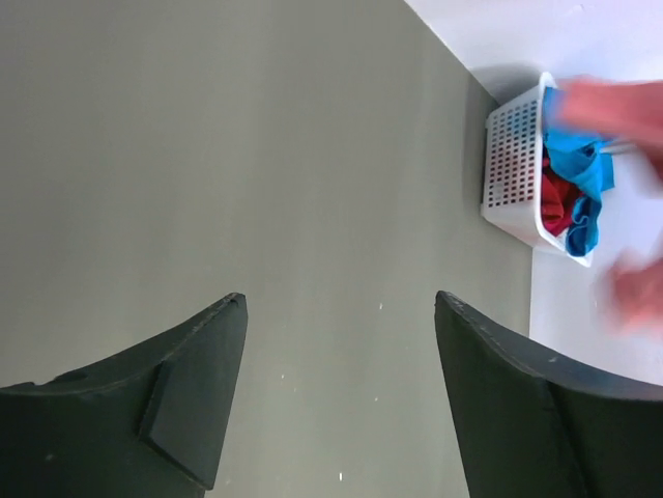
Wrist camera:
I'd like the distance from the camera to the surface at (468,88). roughly 66.2 centimeters
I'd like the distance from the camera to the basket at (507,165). roughly 63.9 centimeters
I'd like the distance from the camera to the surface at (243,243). roughly 34.4 centimeters
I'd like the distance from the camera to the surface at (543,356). roughly 8.7 centimeters
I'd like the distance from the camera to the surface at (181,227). roughly 30.4 centimeters
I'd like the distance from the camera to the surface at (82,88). roughly 25.9 centimeters
